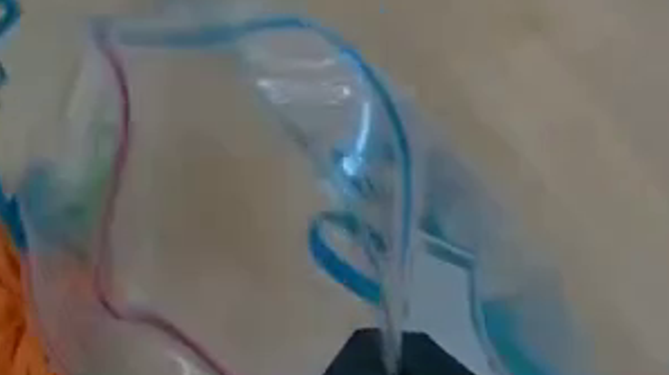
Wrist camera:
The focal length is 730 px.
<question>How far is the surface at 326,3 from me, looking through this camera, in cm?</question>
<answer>37.0 cm or so.</answer>
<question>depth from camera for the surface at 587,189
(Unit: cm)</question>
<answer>Somewhere near 29.4 cm.</answer>
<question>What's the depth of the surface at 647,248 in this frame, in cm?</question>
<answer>The camera is 27.9 cm from the surface at 647,248.</answer>
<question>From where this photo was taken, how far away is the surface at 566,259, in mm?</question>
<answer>It's 286 mm away.</answer>
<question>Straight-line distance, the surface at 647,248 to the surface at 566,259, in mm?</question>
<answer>The distance is about 30 mm.</answer>
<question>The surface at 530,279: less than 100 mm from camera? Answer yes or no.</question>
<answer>No</answer>
